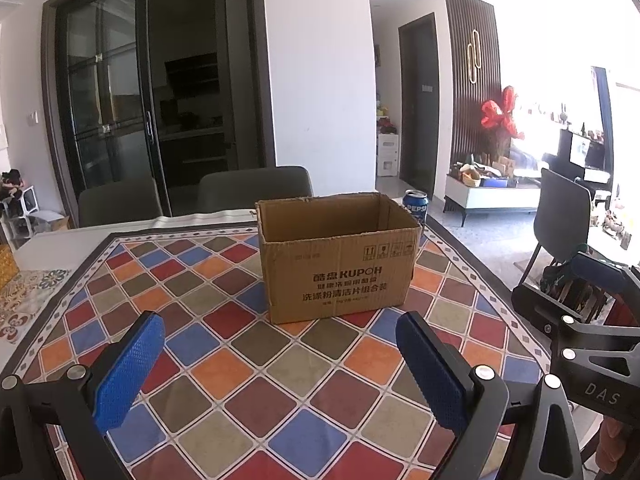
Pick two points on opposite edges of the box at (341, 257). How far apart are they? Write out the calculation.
True size: about 20.7 cm
Edge pixels: (336, 194), (346, 315)
Apparent size = sqrt((346 - 336)^2 + (315 - 194)^2) = 121 px
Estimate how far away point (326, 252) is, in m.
0.366
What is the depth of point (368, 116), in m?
1.464
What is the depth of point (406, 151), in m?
3.364
